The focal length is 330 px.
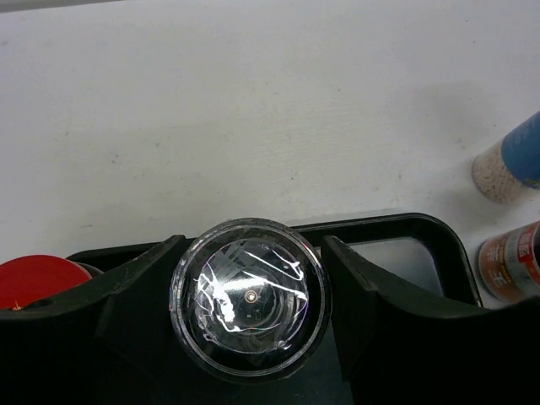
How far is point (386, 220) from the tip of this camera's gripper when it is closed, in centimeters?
16.6

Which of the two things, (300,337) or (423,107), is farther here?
(423,107)

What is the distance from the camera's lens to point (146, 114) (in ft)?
1.084

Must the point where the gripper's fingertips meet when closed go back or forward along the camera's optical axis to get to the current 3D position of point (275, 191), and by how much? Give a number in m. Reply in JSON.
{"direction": "forward", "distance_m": 0.157}

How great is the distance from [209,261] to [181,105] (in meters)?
0.248

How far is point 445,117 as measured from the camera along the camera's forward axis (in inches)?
13.23

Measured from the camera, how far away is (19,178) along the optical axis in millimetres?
306

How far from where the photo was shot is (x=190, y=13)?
37.5 centimetres

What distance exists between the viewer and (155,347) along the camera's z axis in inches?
4.28

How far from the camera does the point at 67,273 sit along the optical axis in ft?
0.484

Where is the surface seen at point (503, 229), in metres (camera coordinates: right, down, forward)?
(0.220, 0.021, 0.298)

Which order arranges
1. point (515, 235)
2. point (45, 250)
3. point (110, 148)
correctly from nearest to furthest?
point (515, 235) < point (45, 250) < point (110, 148)

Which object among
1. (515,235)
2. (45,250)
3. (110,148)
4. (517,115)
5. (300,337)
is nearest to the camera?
(300,337)

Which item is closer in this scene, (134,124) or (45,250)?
(45,250)

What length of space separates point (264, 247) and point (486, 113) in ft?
1.088

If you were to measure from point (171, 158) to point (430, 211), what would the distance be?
249 millimetres

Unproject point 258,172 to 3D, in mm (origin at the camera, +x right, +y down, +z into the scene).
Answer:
(-5, -33, 312)

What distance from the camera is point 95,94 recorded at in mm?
337

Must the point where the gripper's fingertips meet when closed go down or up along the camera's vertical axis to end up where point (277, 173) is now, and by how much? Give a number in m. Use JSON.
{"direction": "up", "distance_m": 0.049}

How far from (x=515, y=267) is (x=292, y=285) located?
213 mm

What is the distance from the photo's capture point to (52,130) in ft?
1.059

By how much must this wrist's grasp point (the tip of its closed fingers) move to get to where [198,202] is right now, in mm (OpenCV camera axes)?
(-55, -21, 152)

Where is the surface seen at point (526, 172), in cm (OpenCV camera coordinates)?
(21.0, -2.8, 26.0)

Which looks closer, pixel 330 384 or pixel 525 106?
pixel 330 384

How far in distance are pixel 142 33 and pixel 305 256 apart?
0.352 m

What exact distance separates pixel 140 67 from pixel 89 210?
0.537ft

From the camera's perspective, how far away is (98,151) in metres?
0.316
